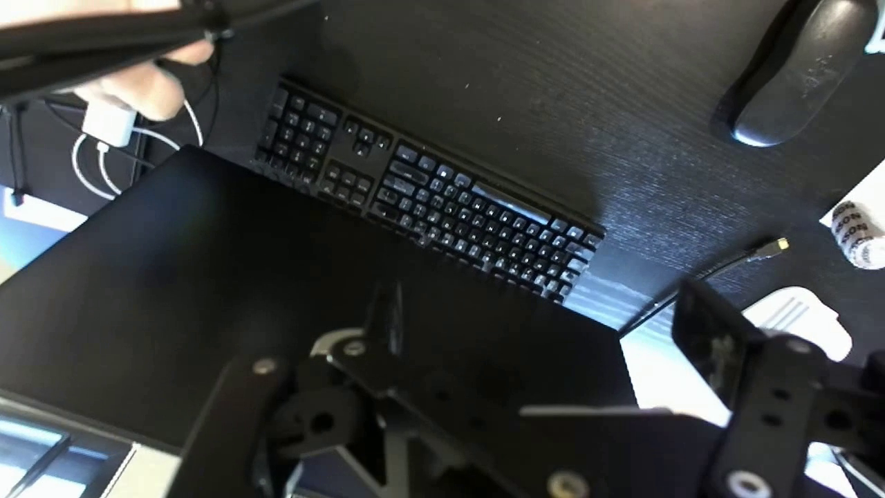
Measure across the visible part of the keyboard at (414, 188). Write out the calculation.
Actual span: about 43.1 cm
Endpoints: (264, 123), (589, 264)
Span in pixels = sqrt((589 - 264)^2 + (264 - 123)^2) = 354 px
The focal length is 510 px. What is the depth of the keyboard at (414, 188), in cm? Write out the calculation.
Distance = focal length * actual span / span in pixels = 510 * 43.1 / 354 = 62.1 cm
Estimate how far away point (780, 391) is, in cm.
9.3
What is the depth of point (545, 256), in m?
0.652
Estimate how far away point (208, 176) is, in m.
0.508
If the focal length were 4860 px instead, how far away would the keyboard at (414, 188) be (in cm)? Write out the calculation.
Distance = focal length * actual span / span in pixels = 4860 * 43.1 / 354 = 591.7 cm
